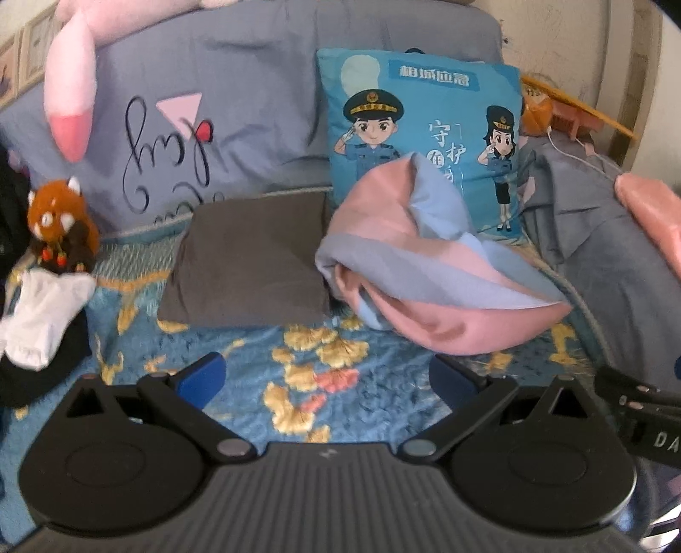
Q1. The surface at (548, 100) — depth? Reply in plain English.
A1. Roughly 47.7 cm from the viewpoint.

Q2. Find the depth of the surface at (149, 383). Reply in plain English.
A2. It's roughly 8.3 cm from the lens.

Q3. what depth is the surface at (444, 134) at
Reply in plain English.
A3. Roughly 48.7 cm from the viewpoint.

